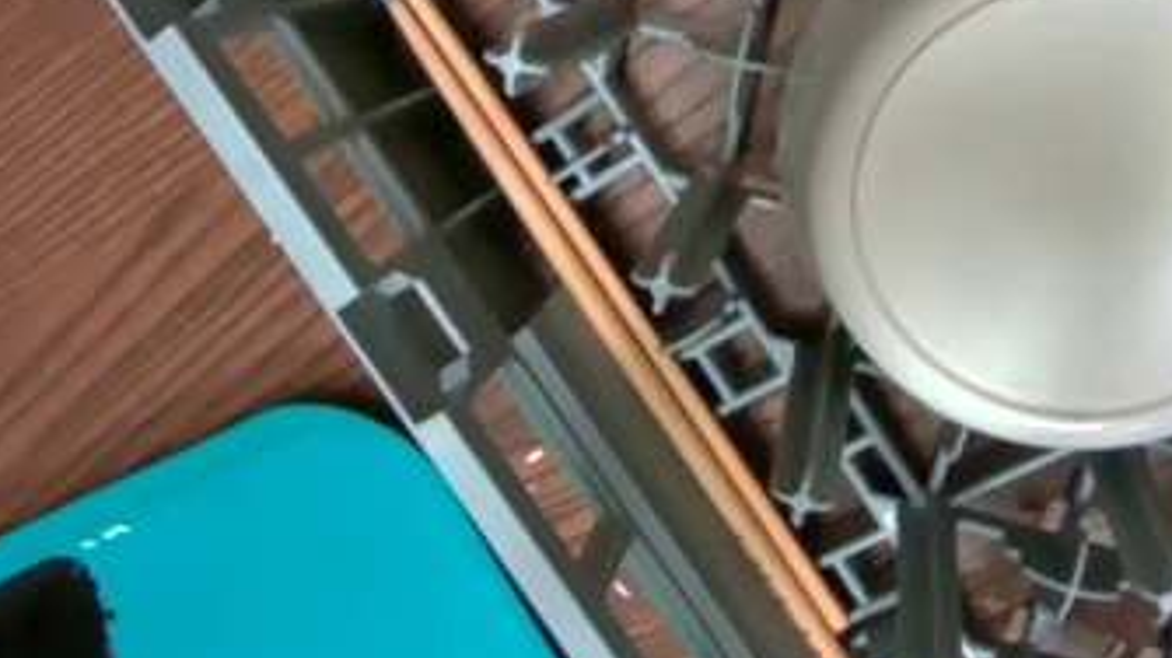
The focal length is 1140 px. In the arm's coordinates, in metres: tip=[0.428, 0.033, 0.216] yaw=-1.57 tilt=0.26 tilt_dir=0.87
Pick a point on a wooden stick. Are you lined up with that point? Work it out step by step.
Wooden stick: pixel (540, 208)
Where the gripper would land: (785, 213)
Gap right in the picture ≈ -0.070 m
Gap up in the picture ≈ -0.020 m
Picture right, in the arm's axes = (cos(yaw), sin(yaw)) = (cos(-1.57), sin(-1.57)) = (0.001, -1.000)
Picture up, in the arm's axes = (-sin(yaw), cos(yaw)) = (1.000, 0.001)
Move = gap right * picture right + gap up * picture up = -0.070 * (0.001, -1.000) + (-0.020) * (1.000, 0.001) = (-0.020, 0.070) m
Target = tip + move = (0.428, 0.033) + (-0.020, 0.070) = (0.408, 0.103) m
Length of the move = sqrt((-0.020)^2 + 0.070^2) = 0.073 m
Lined up (within 0.02 m)? 0.073 >= 0.02, so no
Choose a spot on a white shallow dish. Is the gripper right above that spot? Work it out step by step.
White shallow dish: pixel (1079, 138)
Where the gripper would land: (785, 213)
Gap right in the picture ≈ 0.051 m
Gap up in the picture ≈ 0.020 m
Picture right, in the arm's axes = (cos(yaw), sin(yaw)) = (cos(-1.57), sin(-1.57)) = (0.001, -1.000)
Picture up, in the arm's axes = (-sin(yaw), cos(yaw)) = (1.000, 0.001)
Move = gap right * picture right + gap up * picture up = 0.051 * (0.001, -1.000) + 0.020 * (1.000, 0.001) = (0.020, -0.051) m
Target = tip + move = (0.428, 0.033) + (0.020, -0.051) = (0.448, -0.018) m
Length of the move = sqrt(0.020^2 + (-0.051)^2) = 0.055 m
Lined up (within 0.02 m)? 0.055 >= 0.02, so no
